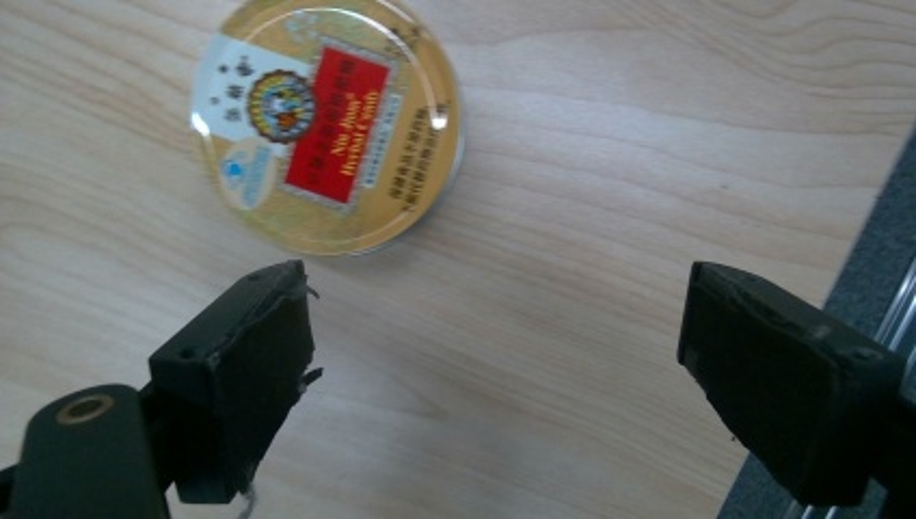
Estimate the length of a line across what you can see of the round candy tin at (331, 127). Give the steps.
Real size ≈ 6.9 cm
Edges: (193, 127), (461, 127)
Apparent size = 461 - 193 = 268 px
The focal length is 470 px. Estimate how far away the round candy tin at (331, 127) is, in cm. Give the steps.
Depth = focal length × real size / apparent size = 470 × 6.9 / 268 = 12.1 cm
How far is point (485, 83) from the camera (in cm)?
14.2
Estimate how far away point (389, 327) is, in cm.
15.1
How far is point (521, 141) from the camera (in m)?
0.144
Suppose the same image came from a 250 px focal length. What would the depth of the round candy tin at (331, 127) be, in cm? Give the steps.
Depth = focal length × real size / apparent size = 250 × 6.9 / 268 = 6.4 cm
